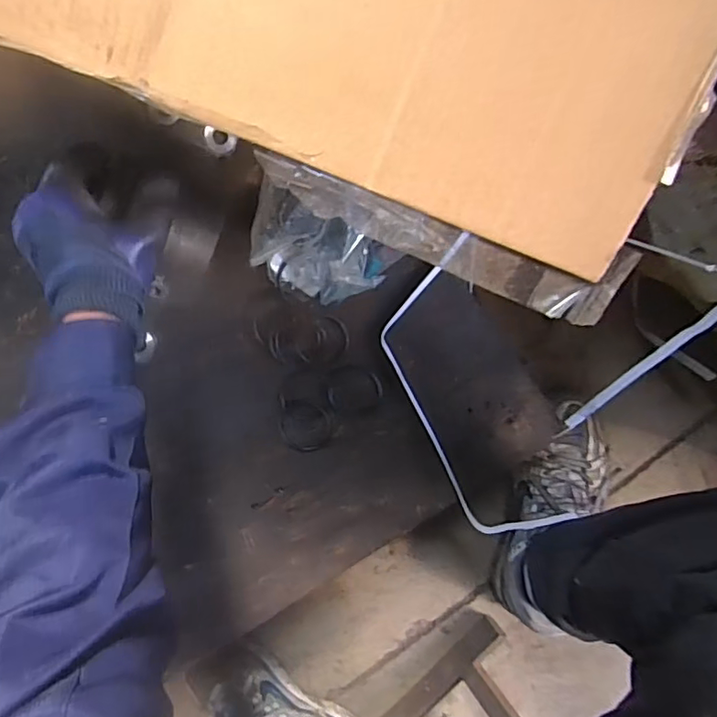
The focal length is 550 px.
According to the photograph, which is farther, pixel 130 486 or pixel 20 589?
pixel 130 486

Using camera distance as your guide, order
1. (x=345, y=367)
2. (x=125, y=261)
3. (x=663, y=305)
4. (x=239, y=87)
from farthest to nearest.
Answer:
(x=663, y=305) > (x=345, y=367) > (x=125, y=261) > (x=239, y=87)

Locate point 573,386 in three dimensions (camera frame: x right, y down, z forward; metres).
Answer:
(0.247, 0.033, 0.666)

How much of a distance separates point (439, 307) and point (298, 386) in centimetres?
15.7

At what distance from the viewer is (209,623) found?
1.846ft

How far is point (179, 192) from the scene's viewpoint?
40.1 cm

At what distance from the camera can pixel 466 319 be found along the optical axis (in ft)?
1.722

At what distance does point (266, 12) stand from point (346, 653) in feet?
2.361

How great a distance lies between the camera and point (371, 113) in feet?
0.812

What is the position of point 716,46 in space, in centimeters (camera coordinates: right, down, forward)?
(14.5, -12.8, 23.9)

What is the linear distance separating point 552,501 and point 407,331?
245 mm

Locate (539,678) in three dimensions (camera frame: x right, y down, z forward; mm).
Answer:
(219, 397, 704)

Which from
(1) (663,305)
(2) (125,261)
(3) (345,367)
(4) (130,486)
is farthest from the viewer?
(1) (663,305)

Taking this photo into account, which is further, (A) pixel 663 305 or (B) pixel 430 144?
(A) pixel 663 305

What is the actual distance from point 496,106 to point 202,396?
0.405 m

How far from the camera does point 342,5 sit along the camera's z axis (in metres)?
0.236

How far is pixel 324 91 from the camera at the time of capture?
24.5cm

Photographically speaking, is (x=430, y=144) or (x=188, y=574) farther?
(x=188, y=574)

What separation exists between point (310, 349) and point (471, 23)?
340mm

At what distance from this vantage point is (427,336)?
53.1 centimetres

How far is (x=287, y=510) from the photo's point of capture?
1.843 feet

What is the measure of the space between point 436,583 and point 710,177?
0.522m

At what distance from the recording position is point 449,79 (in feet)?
0.800
